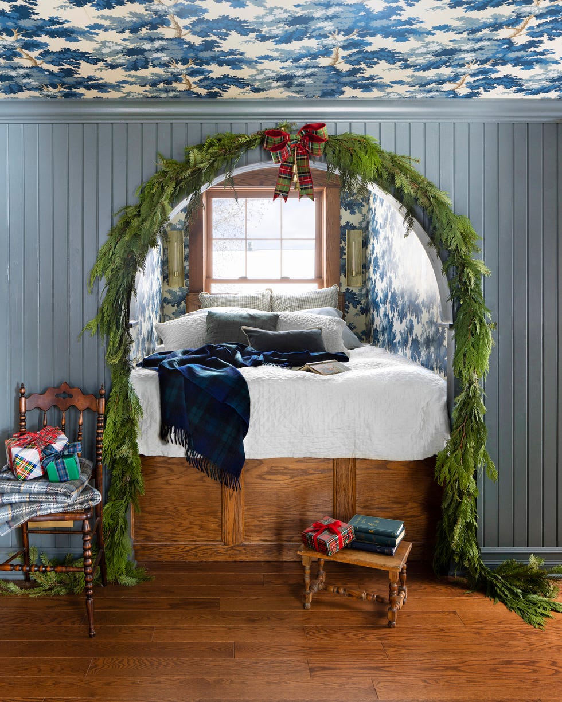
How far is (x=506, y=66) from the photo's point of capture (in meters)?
2.37

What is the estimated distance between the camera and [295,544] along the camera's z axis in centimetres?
285

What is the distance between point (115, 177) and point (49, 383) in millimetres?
1120

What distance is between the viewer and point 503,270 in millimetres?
2807

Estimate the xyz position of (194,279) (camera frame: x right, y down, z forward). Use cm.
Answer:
(-77, -63, 480)

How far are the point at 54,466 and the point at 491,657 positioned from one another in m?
1.93

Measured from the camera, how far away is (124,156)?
2777mm

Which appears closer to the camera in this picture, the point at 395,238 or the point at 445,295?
the point at 445,295

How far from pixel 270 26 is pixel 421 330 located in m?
1.98

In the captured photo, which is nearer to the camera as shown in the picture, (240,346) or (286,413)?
(286,413)

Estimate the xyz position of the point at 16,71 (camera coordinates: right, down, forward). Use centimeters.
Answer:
(-118, -124, 242)

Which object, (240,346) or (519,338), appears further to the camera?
(240,346)

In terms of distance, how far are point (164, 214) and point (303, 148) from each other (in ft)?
2.47

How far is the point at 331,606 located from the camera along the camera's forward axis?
2.45 metres

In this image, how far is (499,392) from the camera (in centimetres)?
281

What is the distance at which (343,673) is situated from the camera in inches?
77.8

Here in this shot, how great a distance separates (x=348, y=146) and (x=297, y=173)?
10.9 inches

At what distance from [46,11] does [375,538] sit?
246cm

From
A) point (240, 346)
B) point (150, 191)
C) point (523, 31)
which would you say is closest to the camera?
point (523, 31)

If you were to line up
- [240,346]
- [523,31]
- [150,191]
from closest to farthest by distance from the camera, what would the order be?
[523,31], [150,191], [240,346]

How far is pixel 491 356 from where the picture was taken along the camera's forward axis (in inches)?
110

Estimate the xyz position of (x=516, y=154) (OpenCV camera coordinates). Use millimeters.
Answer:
(1211, -1010, 2789)

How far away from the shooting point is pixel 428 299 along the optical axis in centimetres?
328
